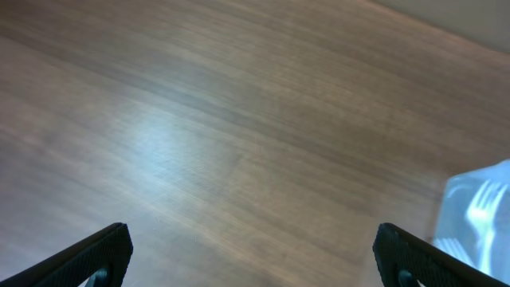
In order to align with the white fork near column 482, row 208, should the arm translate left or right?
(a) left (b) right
(b)
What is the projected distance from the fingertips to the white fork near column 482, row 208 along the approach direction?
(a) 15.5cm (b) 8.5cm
(a)
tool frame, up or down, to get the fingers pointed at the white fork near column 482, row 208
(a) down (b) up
(a)
